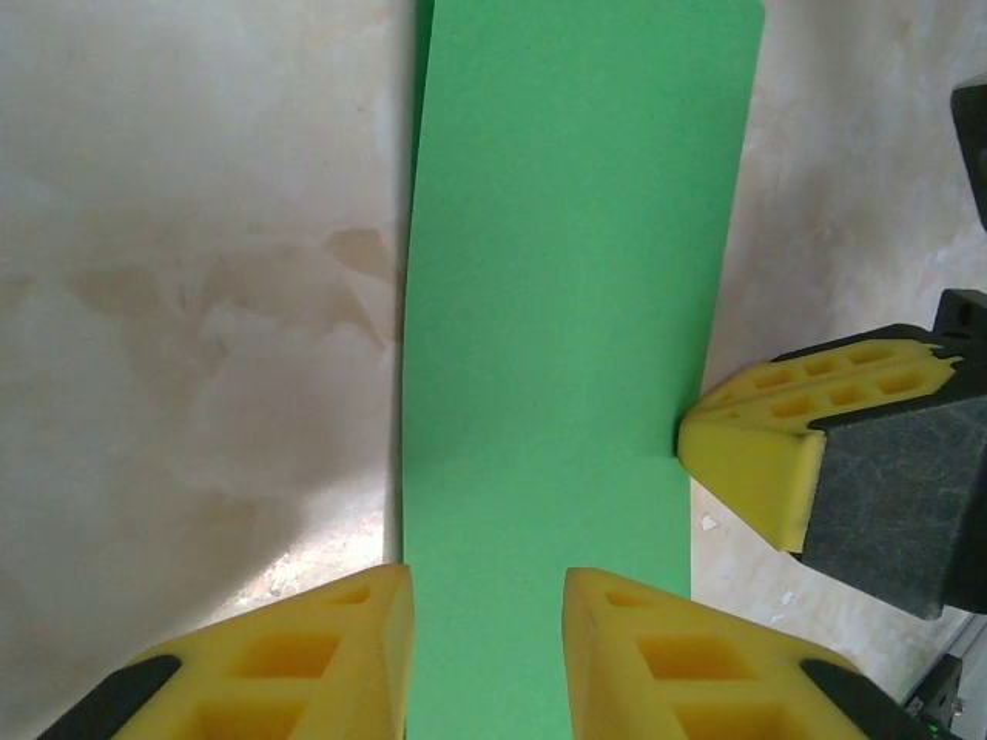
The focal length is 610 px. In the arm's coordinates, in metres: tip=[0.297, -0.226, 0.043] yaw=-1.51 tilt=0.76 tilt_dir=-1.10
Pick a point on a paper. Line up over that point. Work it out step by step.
Paper: pixel (571, 278)
Going straight down, the gripper lands at: (390, 536)
Error right in the picture ≈ 0.046 m
Error up in the picture ≈ 0.048 m
Picture right, in the arm's axes = (cos(yaw), sin(yaw)) = (cos(-1.51), sin(-1.51)) = (0.061, -0.998)
Picture up, in the arm's axes = (-sin(yaw), cos(yaw)) = (0.998, 0.061)
Move = error right × picture right + error up × picture up = 0.046 × (0.061, -0.998) + 0.048 × (0.998, 0.061) = (0.051, -0.043) m
Target = tip + move = (0.297, -0.226) + (0.051, -0.043) = (0.348, -0.269) m
Length of the move = √(0.051² + (-0.043)²) = 0.067 m
Lined up to begin with (within 0.02 m)? 0.067 ≥ 0.02, so no
